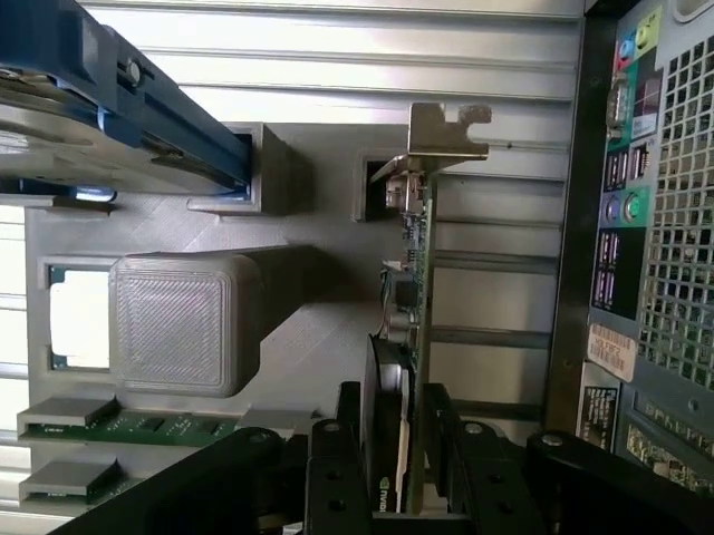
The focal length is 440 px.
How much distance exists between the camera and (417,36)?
222 millimetres

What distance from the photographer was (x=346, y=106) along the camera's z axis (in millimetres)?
227

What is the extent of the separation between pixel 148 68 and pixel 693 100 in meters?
0.169

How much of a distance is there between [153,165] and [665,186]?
0.591 ft

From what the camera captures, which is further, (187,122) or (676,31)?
(676,31)

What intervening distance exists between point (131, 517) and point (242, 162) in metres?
0.137

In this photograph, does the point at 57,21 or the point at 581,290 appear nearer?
the point at 57,21

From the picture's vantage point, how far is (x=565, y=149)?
22.1 cm

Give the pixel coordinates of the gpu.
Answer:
(418, 256)

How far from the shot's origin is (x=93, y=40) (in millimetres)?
84

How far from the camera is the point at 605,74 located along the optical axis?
0.198 m

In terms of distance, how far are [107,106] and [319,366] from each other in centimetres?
16.6

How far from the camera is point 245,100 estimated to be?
0.229 meters

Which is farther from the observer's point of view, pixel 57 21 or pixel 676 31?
pixel 676 31

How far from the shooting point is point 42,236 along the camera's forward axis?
0.764 ft

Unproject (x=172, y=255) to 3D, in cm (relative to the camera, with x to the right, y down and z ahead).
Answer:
(-3.9, -0.4, 9.2)

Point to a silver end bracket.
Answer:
(446, 127)

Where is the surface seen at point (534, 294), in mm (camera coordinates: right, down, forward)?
(93, 12, 227)

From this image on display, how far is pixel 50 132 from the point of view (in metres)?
0.109
